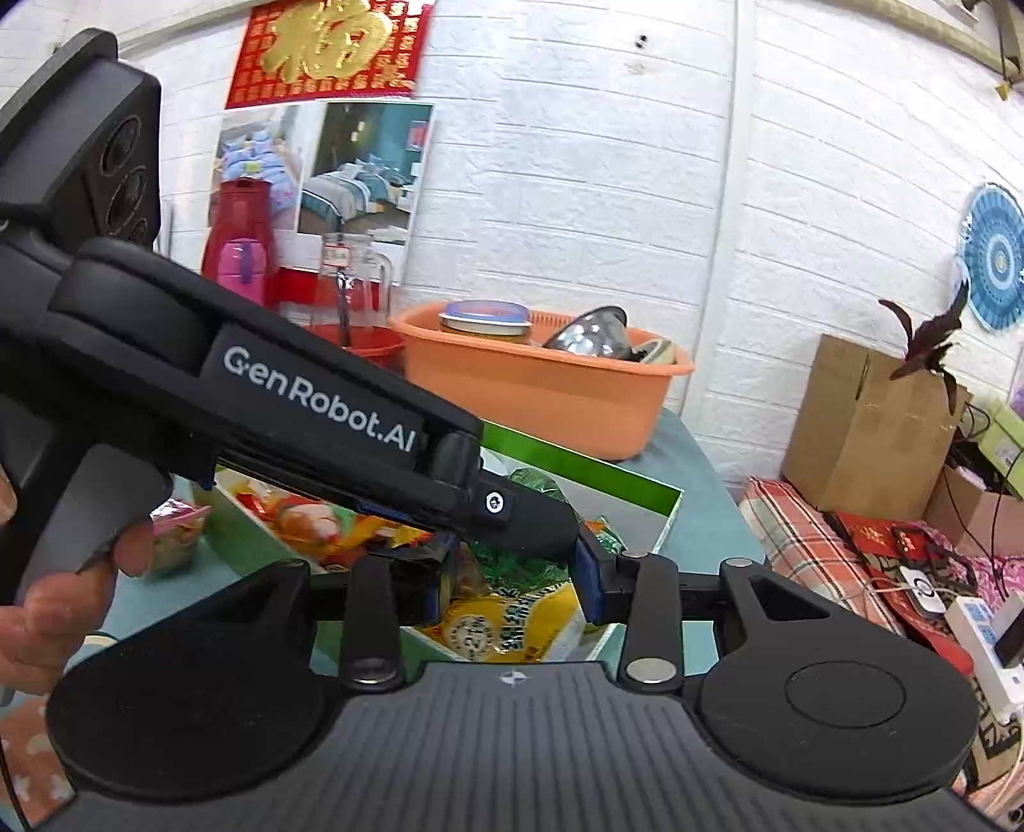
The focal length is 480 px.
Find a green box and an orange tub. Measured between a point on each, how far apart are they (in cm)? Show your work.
Green box: at (641, 507), depth ≈ 32.1 cm
Orange tub: at (599, 408), depth ≈ 45.3 cm
Offset in the image plane ≈ 7.1 cm
Depth offset = 45.3 − 32.1 = 13.2 cm
Total distance = √(offset in the image plane² + depth offset²) = √(7.1² + 13.2²) = 15.0 cm
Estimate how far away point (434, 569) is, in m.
0.097
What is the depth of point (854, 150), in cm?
53.0
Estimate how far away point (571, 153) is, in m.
0.597
